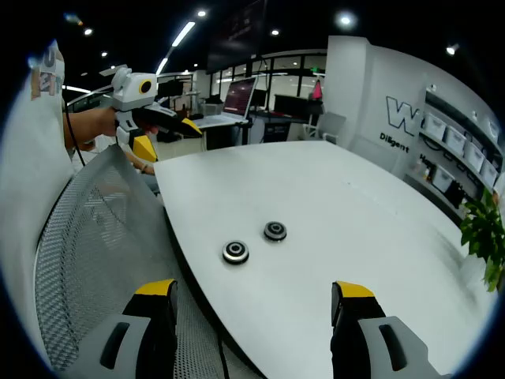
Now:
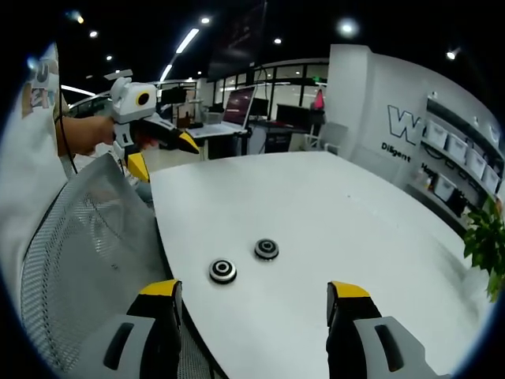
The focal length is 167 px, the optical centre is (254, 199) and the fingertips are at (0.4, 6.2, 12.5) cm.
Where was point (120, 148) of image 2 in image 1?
[125, 133]
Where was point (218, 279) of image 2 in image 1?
[231, 260]
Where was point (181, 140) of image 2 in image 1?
[184, 124]
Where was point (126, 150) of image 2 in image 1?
[131, 134]
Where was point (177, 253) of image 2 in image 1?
[189, 238]
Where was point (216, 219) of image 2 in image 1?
[224, 205]
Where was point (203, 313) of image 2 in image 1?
[219, 293]
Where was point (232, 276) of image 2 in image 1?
[245, 257]
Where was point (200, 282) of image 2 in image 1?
[214, 263]
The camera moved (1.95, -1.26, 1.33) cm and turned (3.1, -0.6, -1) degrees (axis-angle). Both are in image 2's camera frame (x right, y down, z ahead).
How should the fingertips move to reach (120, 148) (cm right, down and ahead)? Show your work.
Match in image 1: (125, 133)
Lens distortion: too large to triangulate
Estimated depth ≈ 17.4 cm
Right of the camera ≈ -19.3 cm
Down from the camera ≈ -7.4 cm
From the fingertips = (right, down, depth) - fingertips = (-19.3, -7.4, 17.4) - (0.4, 6.2, 12.5) = (-19.7, -13.6, 4.9) cm
Would closing now pinch that exact spot? no
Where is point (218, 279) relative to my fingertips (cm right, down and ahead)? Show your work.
Match in image 1: (231, 260)
Lens distortion: too large to triangulate
Estimated depth ≈ 22.2 cm
Right of the camera ≈ -5.4 cm
Down from the camera ≈ 11.6 cm
From the fingertips = (right, down, depth) - fingertips = (-5.4, 11.6, 22.2) - (0.4, 6.2, 12.5) = (-5.8, 5.4, 9.7) cm
Would closing now pinch that exact spot? no
